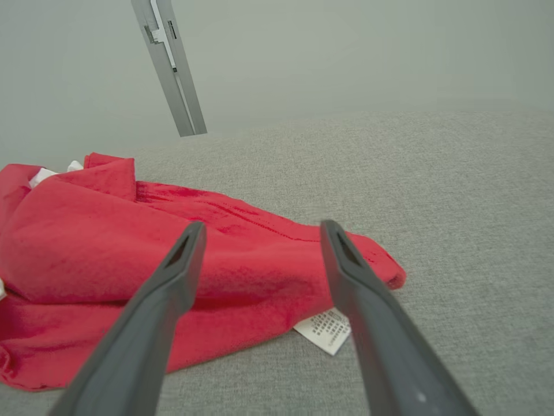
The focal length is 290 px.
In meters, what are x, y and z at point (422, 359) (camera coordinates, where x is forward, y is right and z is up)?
(0.061, 0.030, -0.032)

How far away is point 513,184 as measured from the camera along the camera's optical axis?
0.240m

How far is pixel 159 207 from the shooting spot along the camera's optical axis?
0.237 m

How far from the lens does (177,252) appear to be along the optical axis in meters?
0.089

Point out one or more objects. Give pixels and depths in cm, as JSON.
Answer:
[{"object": "white care label", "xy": [326, 331], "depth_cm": 16.2}, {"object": "cloth", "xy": [125, 249], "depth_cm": 16.6}]

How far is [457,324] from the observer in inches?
6.24

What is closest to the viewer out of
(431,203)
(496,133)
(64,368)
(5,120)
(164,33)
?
(64,368)

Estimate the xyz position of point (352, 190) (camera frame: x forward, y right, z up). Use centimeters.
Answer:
(25.2, 6.5, 1.5)

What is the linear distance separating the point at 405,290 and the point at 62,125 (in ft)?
2.829

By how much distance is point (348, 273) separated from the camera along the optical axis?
8.3 cm

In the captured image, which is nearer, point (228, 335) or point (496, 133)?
point (228, 335)

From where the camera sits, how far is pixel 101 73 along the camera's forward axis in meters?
0.626

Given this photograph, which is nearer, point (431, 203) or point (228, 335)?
point (228, 335)

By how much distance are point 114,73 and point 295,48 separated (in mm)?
420

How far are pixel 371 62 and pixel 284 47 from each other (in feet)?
0.650

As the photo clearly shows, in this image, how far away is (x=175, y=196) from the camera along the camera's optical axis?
0.256 m

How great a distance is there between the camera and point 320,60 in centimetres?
64.1

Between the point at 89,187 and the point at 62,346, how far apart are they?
0.124 meters
